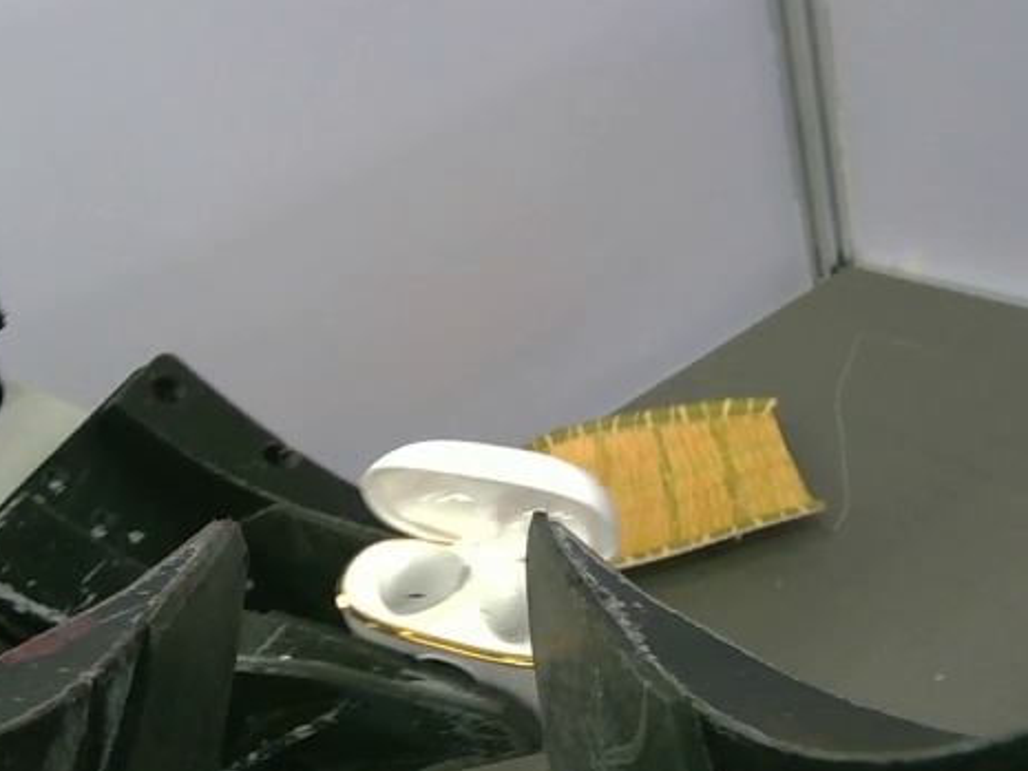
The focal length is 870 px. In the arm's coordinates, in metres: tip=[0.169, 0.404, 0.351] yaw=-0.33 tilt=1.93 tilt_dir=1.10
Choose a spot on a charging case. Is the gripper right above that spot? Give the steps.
Charging case: at (436, 590)
Spot straight below the gripper: (437, 652)
Gap right in the picture ≈ 0.002 m
Gap up in the picture ≈ 0.010 m
Picture right, in the arm's axes = (cos(yaw), sin(yaw)) = (cos(-0.33), sin(-0.33)) = (0.946, -0.324)
Picture up, in the arm's axes = (-sin(yaw), cos(yaw)) = (0.324, 0.946)
Move = gap right × picture right + gap up × picture up = 0.002 × (0.946, -0.324) + 0.010 × (0.324, 0.946) = (0.005, 0.009) m
New position = tip + move = (0.169, 0.404) + (0.005, 0.009) = (0.174, 0.413) m
Distance to move = √(0.005² + 0.009²) = 0.010 m
Lined up (within 0.02 m)? 0.010 < 0.02, so yes
